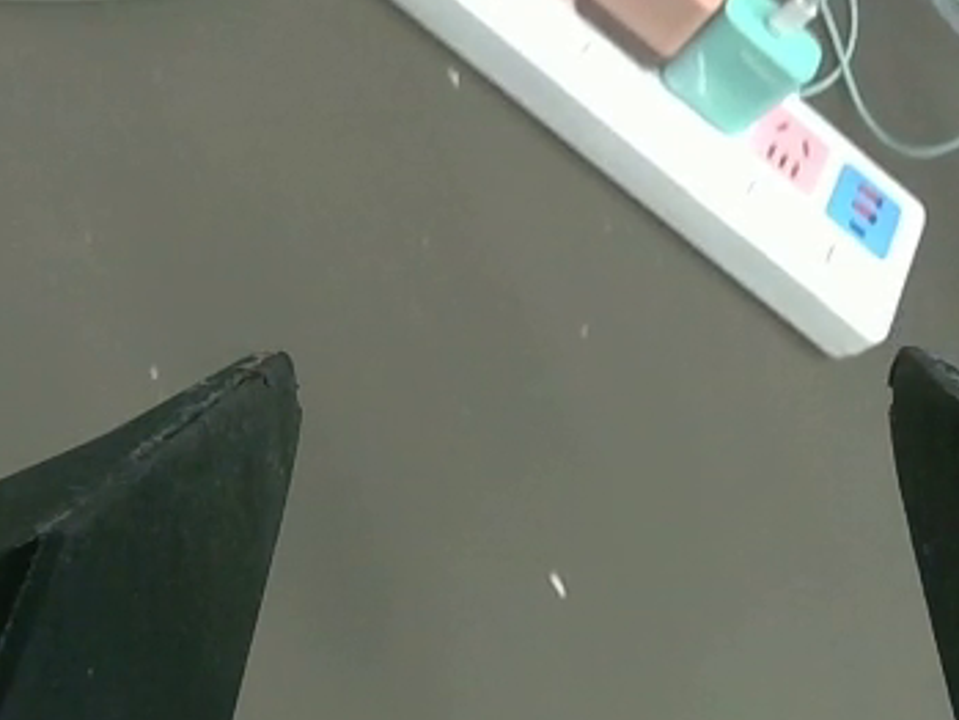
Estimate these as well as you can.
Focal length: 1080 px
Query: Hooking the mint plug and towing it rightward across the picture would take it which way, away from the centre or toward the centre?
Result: Away from the centre.
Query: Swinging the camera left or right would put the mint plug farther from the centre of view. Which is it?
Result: Left.
